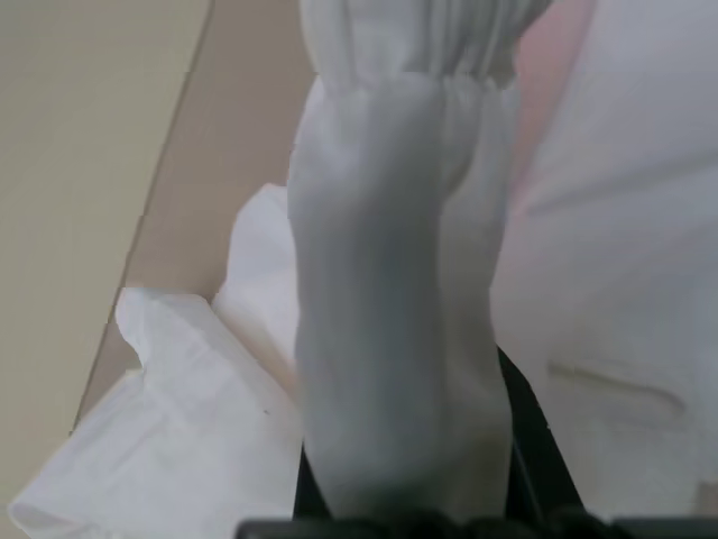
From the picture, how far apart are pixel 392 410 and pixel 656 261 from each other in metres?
0.12

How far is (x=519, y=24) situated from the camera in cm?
6.5

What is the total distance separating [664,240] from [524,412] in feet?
0.35

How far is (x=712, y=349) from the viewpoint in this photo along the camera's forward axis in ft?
0.41

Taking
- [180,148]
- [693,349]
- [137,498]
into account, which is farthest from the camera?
[180,148]

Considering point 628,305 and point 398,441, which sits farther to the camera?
point 628,305

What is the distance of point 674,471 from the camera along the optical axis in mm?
122

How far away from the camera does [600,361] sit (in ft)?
0.45

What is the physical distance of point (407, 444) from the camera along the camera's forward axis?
61 millimetres

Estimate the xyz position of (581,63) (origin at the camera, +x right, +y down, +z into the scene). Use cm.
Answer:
(8.7, -8.1, 17.2)

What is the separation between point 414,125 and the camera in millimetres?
58

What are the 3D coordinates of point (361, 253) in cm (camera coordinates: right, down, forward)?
(0.0, -0.2, 6.0)

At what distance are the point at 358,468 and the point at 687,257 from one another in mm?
133

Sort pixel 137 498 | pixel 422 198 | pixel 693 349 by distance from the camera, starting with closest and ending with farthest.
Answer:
1. pixel 422 198
2. pixel 693 349
3. pixel 137 498

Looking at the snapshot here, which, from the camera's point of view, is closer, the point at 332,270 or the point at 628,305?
the point at 332,270

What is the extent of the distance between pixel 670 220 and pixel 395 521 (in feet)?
0.46

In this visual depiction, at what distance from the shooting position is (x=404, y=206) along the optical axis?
0.06m

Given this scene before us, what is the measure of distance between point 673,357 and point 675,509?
41 millimetres

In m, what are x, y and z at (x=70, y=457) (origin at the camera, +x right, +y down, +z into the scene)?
(-0.122, 0.079, 0.186)

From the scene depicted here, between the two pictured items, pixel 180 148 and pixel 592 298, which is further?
pixel 180 148

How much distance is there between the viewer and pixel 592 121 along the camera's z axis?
0.535ft

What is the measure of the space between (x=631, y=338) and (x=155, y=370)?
169 millimetres

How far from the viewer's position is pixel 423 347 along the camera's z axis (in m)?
0.06
